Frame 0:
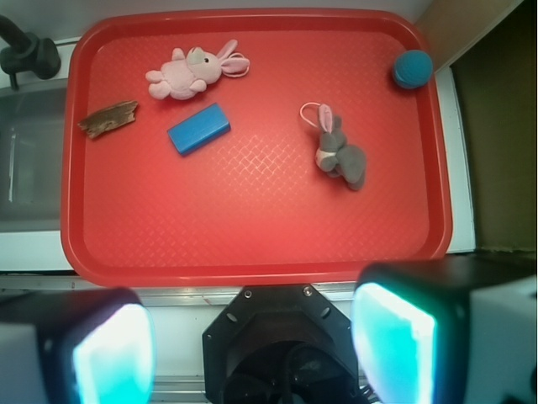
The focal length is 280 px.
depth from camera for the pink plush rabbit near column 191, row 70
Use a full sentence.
Relative to the camera, the pink plush rabbit near column 191, row 70 sits at a depth of 306 mm.

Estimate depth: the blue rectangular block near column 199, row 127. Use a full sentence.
From the look of it, the blue rectangular block near column 199, row 127 is 309 mm from the camera.

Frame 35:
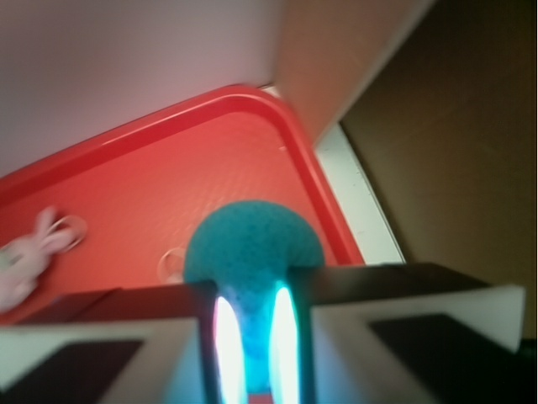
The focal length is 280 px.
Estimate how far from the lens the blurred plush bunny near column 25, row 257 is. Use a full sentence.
The blurred plush bunny near column 25, row 257 is at a depth of 239 mm.

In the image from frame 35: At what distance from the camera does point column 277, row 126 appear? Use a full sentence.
The range from the camera to point column 277, row 126 is 292 mm.

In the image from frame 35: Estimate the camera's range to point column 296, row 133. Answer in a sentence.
The distance between the camera and point column 296, row 133 comes out to 279 mm.

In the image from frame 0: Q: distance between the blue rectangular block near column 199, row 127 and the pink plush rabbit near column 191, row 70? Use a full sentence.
distance from the blue rectangular block near column 199, row 127 to the pink plush rabbit near column 191, row 70 is roughly 64 mm

